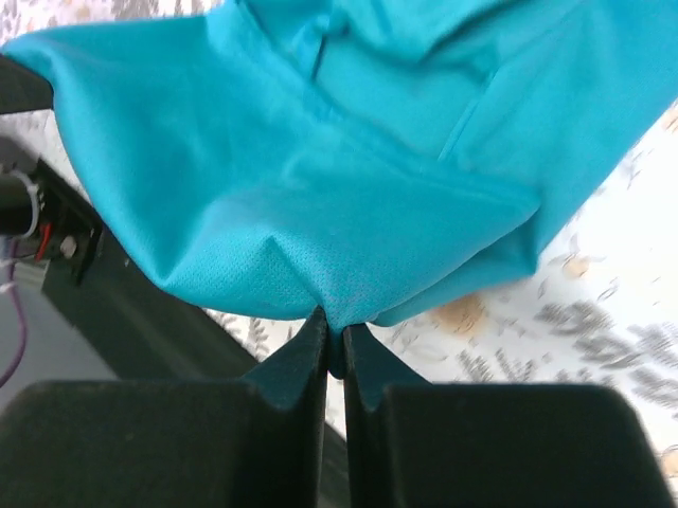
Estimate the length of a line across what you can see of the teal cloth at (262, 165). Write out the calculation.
Physical span ~ 24.7 cm
Edge pixels: (73, 165), (614, 165)
Span in pixels = 614 - 73 = 541 px
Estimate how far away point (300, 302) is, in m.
0.14
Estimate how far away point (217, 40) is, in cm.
25.7
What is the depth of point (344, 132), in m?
0.24
